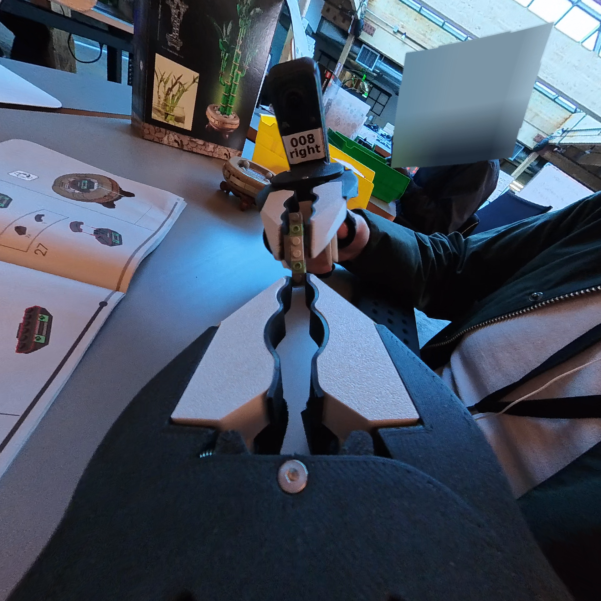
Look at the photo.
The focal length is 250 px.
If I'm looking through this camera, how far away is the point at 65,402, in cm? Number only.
14.0
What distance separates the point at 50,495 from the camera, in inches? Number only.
4.5
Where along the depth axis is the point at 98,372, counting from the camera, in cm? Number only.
15.8
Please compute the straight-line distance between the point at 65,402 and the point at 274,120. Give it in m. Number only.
0.662
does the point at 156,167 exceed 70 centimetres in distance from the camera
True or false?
false
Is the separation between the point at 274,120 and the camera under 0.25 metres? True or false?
false
